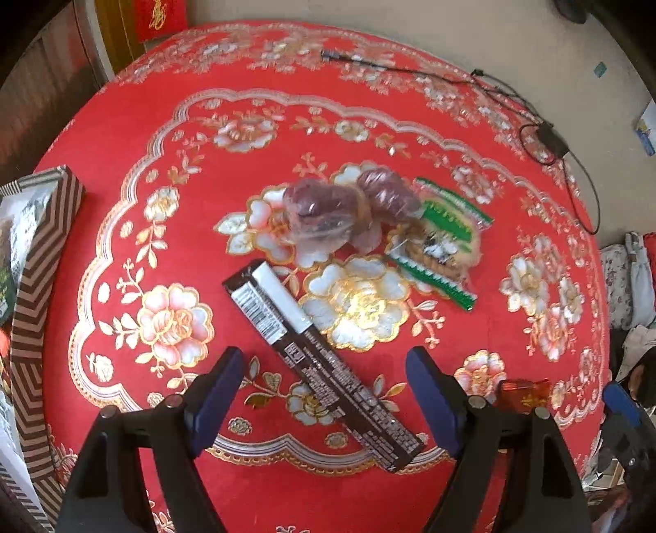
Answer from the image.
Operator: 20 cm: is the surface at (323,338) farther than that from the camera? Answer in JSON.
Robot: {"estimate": false}
